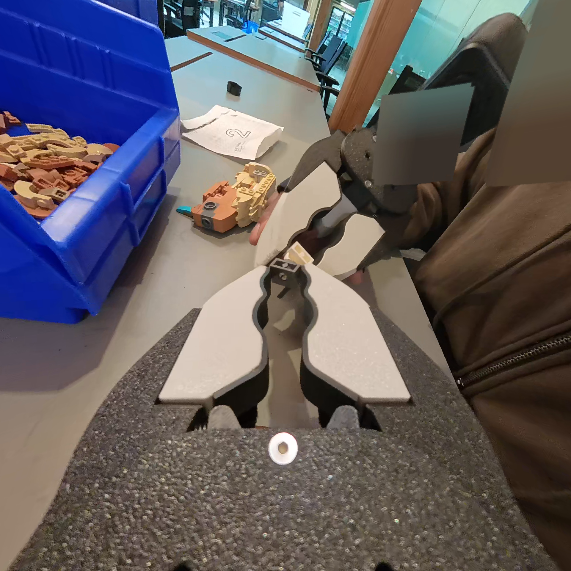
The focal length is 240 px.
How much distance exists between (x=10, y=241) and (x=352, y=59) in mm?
1828

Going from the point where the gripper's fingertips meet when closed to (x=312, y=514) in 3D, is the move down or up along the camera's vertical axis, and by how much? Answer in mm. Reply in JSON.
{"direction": "down", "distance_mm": 49}

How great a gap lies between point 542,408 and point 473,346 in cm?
6.2

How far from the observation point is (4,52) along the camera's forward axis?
19.0 cm

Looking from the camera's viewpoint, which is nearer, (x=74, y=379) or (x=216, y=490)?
(x=216, y=490)

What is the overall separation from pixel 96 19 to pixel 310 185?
0.211m

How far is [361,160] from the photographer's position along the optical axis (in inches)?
6.87

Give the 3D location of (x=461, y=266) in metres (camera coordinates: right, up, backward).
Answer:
(0.179, 0.019, -0.244)

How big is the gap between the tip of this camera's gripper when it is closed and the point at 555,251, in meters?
0.195

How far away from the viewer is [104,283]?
0.139 metres

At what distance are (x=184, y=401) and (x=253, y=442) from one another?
23 millimetres

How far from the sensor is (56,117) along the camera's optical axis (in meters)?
0.222

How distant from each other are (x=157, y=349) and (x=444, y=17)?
188.13 inches

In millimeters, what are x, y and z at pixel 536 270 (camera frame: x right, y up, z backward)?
(188, 11, -179)

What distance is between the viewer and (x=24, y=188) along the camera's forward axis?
16.1 centimetres

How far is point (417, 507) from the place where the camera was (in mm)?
42

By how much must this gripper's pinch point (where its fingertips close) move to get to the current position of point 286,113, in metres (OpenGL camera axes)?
(0.006, 0.648, -0.770)

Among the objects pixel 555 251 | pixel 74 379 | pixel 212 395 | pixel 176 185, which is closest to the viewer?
pixel 212 395

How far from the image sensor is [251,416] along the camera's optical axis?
0.496 feet

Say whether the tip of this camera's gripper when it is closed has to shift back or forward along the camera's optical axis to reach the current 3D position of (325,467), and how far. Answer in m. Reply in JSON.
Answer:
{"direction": "back", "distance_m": 0.097}

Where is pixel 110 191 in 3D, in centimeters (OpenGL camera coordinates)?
(-9.6, 5.2, -13.2)

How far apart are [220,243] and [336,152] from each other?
5.31 inches

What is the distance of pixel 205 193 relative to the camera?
0.263 m

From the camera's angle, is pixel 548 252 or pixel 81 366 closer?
pixel 81 366

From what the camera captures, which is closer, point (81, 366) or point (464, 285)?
point (81, 366)

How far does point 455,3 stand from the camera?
9.243ft

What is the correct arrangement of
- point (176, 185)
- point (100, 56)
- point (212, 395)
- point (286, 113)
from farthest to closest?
point (286, 113) → point (176, 185) → point (100, 56) → point (212, 395)
